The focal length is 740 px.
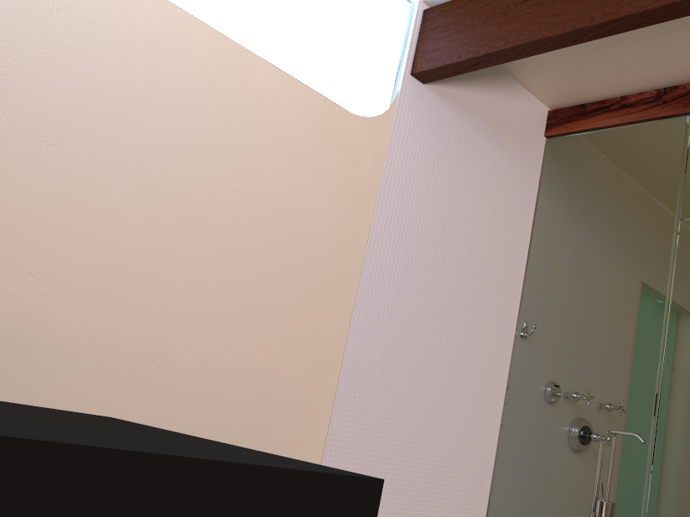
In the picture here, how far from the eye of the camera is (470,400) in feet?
10.3

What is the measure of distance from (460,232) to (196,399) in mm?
1432

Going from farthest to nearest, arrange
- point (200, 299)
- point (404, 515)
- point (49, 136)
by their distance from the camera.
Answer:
point (404, 515) → point (200, 299) → point (49, 136)

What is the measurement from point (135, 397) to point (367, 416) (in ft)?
3.13

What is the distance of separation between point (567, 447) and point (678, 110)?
151 cm

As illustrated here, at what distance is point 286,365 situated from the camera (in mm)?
2408

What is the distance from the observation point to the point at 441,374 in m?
3.00

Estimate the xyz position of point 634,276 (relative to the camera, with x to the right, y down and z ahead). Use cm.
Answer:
(120, 8, 311)

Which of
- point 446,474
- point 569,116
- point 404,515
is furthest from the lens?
point 569,116

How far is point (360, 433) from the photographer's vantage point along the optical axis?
265cm

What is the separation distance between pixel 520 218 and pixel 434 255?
26.7 inches

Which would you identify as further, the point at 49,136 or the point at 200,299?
the point at 200,299

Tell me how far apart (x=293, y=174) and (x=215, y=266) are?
45 cm

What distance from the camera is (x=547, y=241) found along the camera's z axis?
3448mm

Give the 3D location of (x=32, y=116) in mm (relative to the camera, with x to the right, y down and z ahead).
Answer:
(-777, -351, 1857)

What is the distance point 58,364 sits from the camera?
6.11 feet

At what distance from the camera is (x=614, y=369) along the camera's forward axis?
9.94 ft

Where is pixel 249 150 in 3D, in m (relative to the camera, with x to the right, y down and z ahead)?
(-0.30, -0.34, 2.34)

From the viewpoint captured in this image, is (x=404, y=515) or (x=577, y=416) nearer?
(x=404, y=515)

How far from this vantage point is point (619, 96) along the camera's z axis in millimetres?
3454

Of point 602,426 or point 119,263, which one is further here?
point 602,426

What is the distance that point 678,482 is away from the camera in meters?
2.73

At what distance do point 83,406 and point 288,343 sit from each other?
2.36ft
